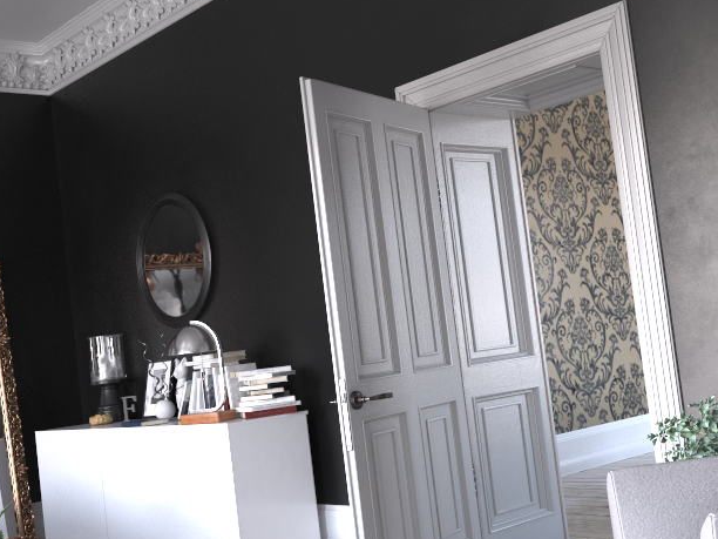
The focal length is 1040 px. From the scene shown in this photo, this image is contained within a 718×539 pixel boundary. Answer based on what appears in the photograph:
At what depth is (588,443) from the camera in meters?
8.66

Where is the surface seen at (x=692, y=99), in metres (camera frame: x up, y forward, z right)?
(0.69, 4.26, 1.35)

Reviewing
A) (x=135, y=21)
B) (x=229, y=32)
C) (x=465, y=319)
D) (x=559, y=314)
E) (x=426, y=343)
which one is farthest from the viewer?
(x=559, y=314)

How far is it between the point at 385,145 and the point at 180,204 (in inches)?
96.4

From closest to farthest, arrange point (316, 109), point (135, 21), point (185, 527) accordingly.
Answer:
point (316, 109), point (185, 527), point (135, 21)

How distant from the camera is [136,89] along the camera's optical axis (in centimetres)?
739

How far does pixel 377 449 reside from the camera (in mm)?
4503

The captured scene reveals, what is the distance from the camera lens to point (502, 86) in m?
5.01

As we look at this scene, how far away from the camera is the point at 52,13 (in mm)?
7616

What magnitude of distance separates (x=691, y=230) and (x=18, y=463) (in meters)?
5.34

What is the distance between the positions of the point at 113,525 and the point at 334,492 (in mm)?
1589

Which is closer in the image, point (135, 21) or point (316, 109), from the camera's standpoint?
point (316, 109)

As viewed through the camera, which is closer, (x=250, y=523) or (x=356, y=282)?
(x=356, y=282)

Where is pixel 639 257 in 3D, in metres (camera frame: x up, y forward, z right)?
(0.05, 4.45, 1.19)

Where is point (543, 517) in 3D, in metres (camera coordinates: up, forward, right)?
(-1.32, 5.55, 0.98)

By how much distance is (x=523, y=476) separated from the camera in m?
5.55

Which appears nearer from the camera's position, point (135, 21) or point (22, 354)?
point (135, 21)

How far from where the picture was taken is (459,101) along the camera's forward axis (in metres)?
5.22

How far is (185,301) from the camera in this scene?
22.9 ft

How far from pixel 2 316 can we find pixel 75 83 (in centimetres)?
188

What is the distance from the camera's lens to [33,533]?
7573mm

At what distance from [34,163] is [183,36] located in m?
2.03

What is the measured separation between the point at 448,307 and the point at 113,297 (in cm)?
343
